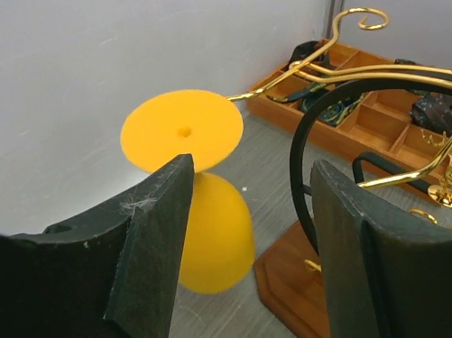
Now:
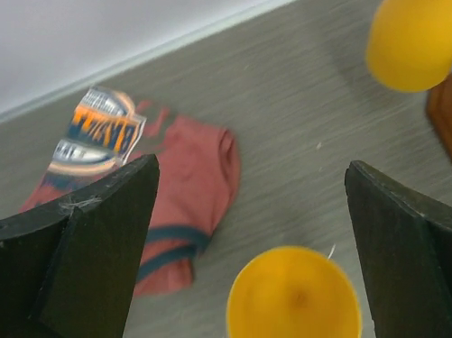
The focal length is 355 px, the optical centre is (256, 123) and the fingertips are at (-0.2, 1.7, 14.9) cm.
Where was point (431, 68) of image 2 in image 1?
[238, 255]
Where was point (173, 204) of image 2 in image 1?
out of view
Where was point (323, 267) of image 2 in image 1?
out of view
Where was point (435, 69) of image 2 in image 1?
[242, 254]
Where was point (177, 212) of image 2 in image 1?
out of view
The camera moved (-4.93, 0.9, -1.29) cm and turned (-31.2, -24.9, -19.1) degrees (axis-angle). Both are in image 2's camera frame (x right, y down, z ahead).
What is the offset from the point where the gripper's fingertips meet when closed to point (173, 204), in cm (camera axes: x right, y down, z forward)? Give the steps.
Same point in image 1: out of view, so can't triangulate
Depth by eye ≈ 38.8 cm
Right of the camera = (x − centre x) × depth / focal length = (173 − 256) × 38.8 / 355 = -9.1 cm
Down from the camera = (y − centre y) × depth / focal length = (204 − 123) × 38.8 / 355 = 8.9 cm
Offset = (right, down, depth) − fingertips = (-9.1, 8.9, 38.8) − (-0.2, 1.7, 14.9) = (-8.9, 7.2, 23.9) cm
Between the fingers? no
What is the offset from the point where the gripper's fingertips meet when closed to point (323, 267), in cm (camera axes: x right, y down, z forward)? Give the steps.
Same point in image 1: out of view, so can't triangulate
Depth by eye ≈ 24.1 cm
Right of the camera = (x − centre x) × depth / focal length = (323 − 256) × 24.1 / 355 = 4.5 cm
Down from the camera = (y − centre y) × depth / focal length = (267 − 123) × 24.1 / 355 = 9.8 cm
Offset = (right, down, depth) − fingertips = (4.5, 9.8, 24.1) − (-0.2, 1.7, 14.9) = (4.7, 8.1, 9.2) cm
Between the fingers? no
